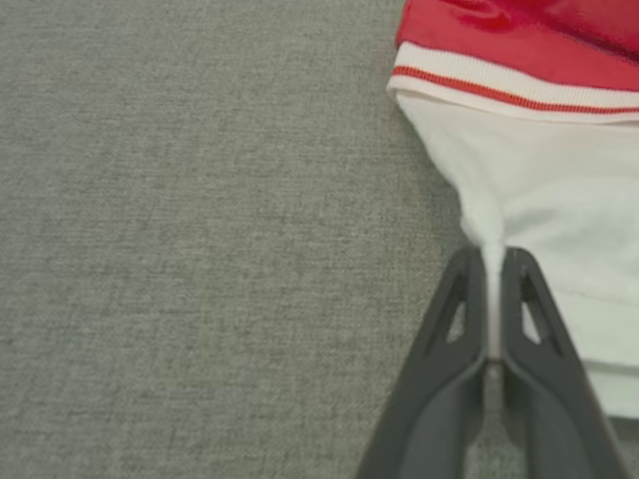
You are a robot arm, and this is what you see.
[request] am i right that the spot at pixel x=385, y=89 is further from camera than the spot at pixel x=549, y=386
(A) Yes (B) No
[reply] (A)
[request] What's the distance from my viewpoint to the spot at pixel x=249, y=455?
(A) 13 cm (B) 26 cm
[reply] (A)
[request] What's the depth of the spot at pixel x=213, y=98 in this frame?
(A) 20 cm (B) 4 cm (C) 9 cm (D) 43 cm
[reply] (A)
